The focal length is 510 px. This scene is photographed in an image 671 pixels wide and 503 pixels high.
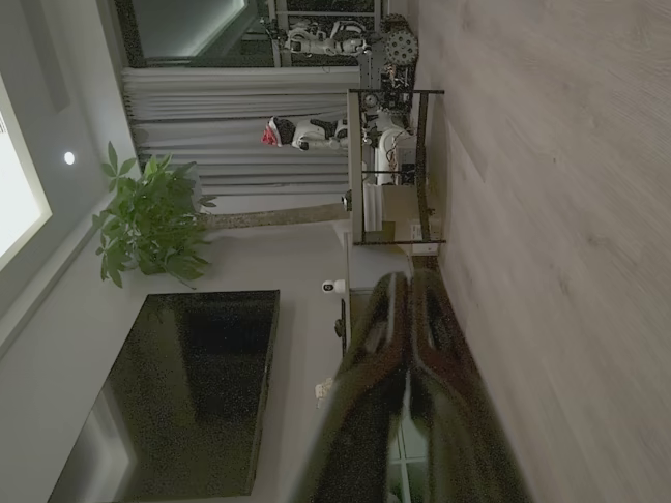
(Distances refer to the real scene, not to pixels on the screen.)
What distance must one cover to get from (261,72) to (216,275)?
1.584 m

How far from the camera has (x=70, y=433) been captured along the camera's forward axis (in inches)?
107.02

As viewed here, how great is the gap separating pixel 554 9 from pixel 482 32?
2.157 ft

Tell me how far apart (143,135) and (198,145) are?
0.452m

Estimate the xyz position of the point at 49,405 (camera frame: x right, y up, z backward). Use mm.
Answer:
(-1425, -767, -2891)

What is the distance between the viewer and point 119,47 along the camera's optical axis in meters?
4.110

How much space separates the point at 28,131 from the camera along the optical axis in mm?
3696

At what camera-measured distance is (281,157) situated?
415.5cm

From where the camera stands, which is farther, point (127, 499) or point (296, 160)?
point (296, 160)

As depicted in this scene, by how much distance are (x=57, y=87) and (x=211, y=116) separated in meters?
1.081

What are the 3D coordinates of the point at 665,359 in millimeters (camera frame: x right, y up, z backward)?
(529, -177, -788)

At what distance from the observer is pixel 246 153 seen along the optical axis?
13.762 feet

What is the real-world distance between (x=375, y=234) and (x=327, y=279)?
0.692m

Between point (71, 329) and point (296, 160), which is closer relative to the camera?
point (71, 329)

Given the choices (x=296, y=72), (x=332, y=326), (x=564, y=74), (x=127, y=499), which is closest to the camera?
(x=564, y=74)

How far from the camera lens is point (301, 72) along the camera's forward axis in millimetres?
3892

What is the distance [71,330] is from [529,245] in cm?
287.5

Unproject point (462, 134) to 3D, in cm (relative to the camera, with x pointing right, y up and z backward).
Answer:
(53.7, 49.4, -211.9)

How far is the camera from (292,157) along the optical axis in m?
4.140

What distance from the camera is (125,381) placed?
2.854 m

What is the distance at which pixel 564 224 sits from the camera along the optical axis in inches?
44.56

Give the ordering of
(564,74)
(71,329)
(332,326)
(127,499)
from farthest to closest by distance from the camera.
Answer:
(71,329) → (332,326) → (127,499) → (564,74)
